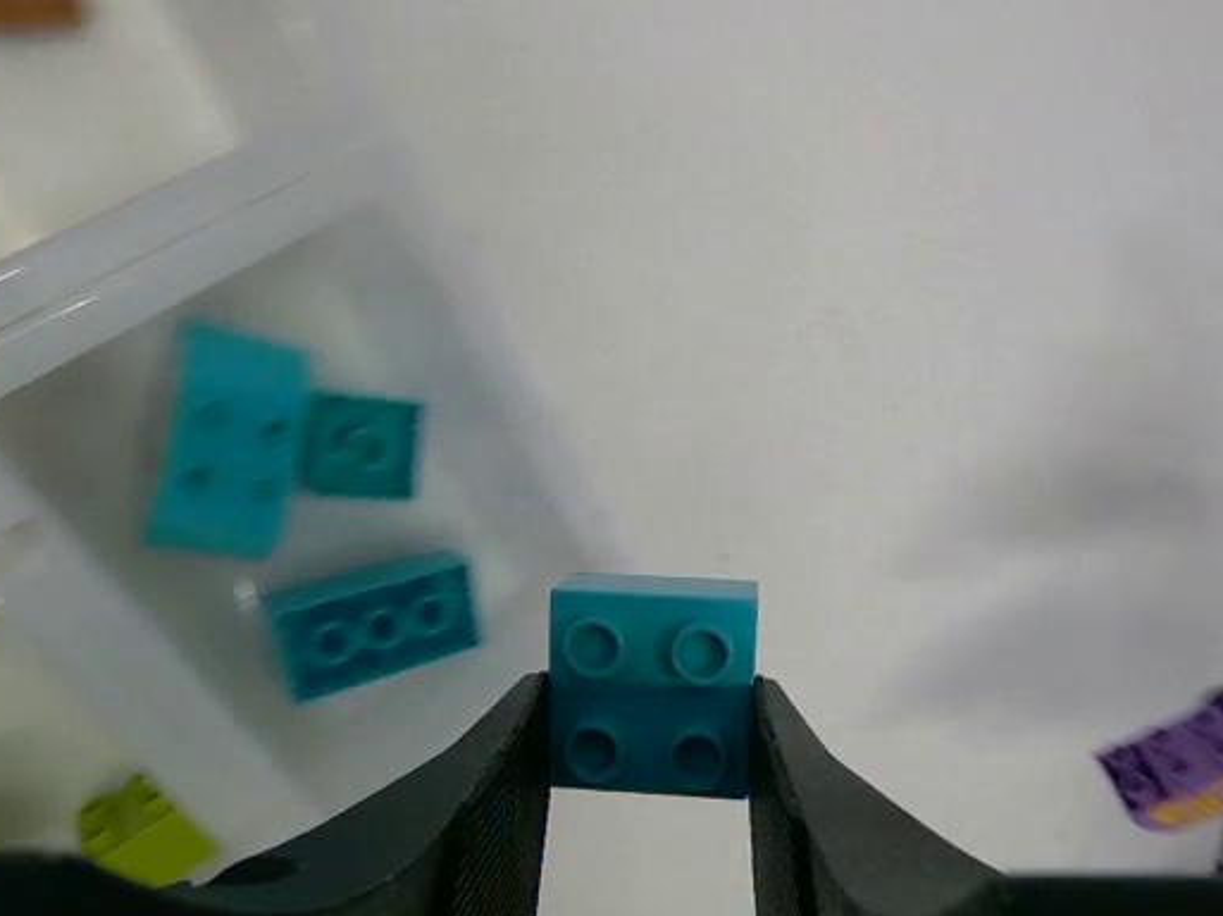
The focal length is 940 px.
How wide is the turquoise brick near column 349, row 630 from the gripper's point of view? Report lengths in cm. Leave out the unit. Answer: 3.4
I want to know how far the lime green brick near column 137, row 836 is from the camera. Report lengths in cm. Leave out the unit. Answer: 25.9
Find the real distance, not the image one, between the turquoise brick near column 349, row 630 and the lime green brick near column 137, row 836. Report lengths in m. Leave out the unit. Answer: 0.080
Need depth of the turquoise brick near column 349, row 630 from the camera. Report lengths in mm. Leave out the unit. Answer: 289
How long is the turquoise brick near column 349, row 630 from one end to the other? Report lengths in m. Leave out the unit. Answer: 0.061
